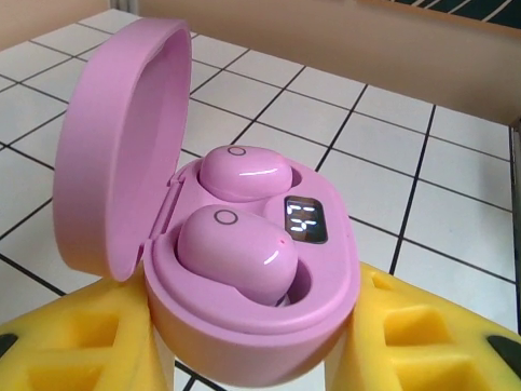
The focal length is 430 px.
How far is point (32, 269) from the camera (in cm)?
33.5
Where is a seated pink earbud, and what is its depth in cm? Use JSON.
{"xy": [233, 247], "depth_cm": 6.9}
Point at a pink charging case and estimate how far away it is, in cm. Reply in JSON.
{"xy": [123, 204], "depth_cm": 8.1}
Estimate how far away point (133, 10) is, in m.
0.831
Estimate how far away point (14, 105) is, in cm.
51.9
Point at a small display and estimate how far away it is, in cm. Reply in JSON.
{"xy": [305, 218], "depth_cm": 8.7}
